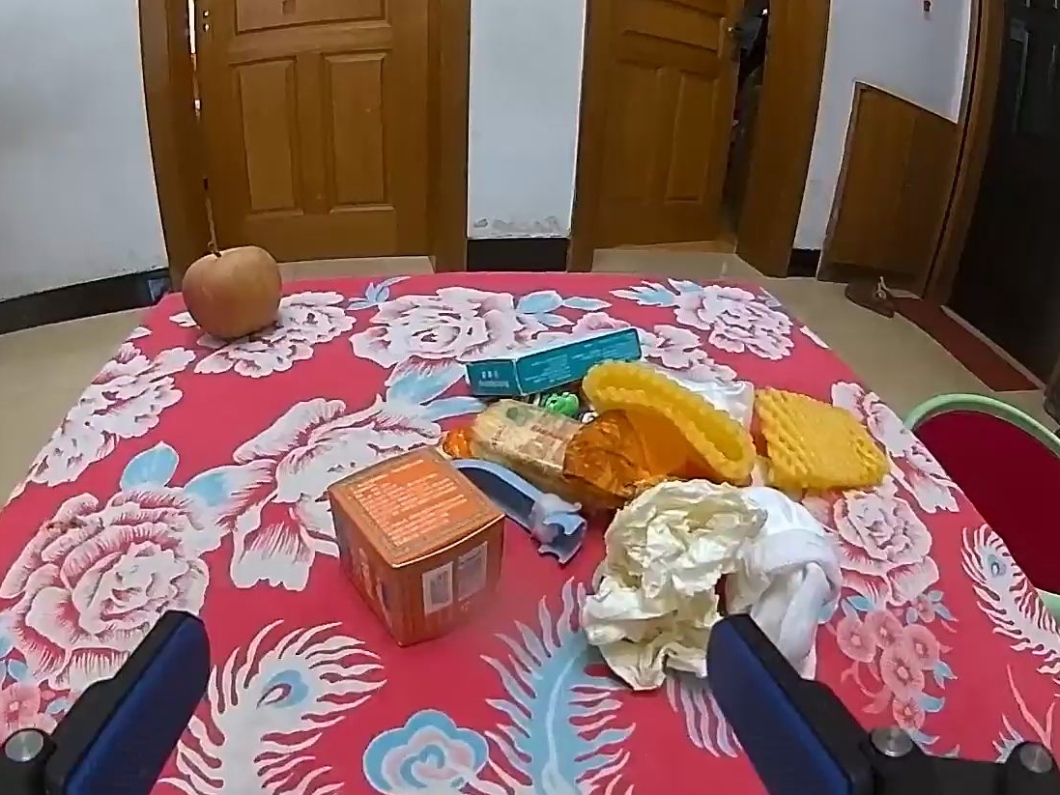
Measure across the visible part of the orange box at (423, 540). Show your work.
Actual size ≈ 6.4 cm
Edges: (384, 461), (463, 620)
Size in the image = √((463 − 384)² + (620 − 461)²) = 178 px
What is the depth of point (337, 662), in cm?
19.8
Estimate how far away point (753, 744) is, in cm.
8.2
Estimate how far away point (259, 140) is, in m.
1.761
